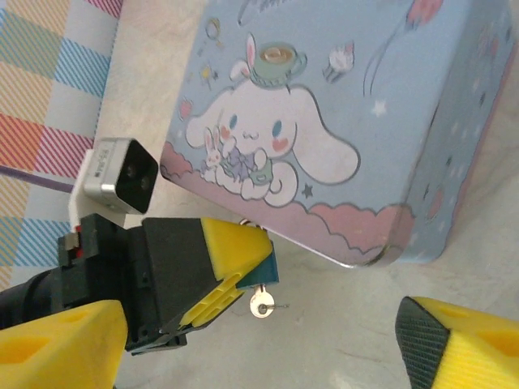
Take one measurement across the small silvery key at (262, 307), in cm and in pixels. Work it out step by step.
Physical size ≈ 1.4 cm
Edge pixels: (256, 316), (272, 296)
Size in pixels = √((272 − 256)² + (316 − 296)²) = 26 px
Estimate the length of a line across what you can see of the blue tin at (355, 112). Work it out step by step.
Physical size ≈ 17.8 cm
Edge pixels: (188, 64), (477, 148)
Size in pixels = √((477 − 188)² + (148 − 64)²) = 301 px
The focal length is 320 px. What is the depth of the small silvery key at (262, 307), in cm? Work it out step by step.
Distance from the camera = focal length × physical size / size in pixels = 320 × 1.4 / 26 = 17.2 cm
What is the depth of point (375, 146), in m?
0.114
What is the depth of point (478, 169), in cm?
15.5
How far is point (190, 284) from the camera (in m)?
0.156
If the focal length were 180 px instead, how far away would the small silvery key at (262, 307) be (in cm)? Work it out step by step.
Distance from the camera = focal length × physical size / size in pixels = 180 × 1.4 / 26 = 9.7 cm
